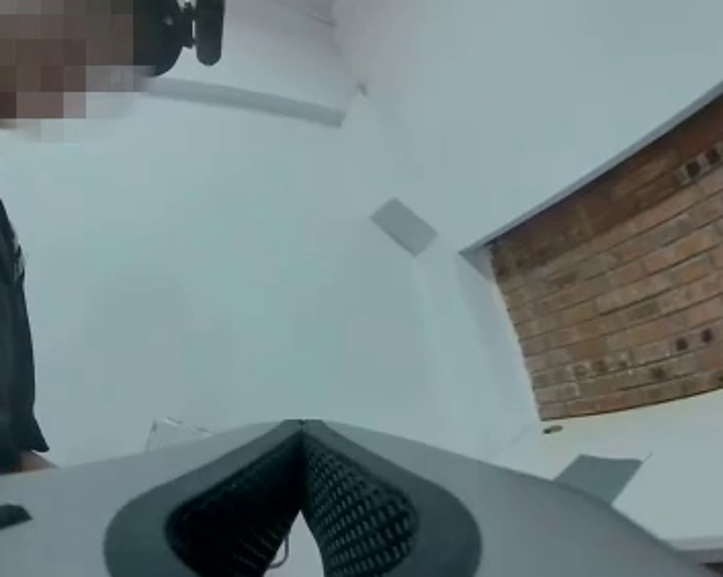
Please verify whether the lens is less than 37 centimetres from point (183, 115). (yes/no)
No
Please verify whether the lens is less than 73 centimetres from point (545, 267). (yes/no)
No
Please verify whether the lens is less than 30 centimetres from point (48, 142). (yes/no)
No
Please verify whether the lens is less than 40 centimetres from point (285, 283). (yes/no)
No
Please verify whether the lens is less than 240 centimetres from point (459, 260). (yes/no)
Yes
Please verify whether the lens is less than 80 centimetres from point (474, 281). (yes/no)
No
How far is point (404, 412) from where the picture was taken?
91.5 centimetres or so.
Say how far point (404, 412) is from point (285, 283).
Roughly 52.5 centimetres in a straight line.
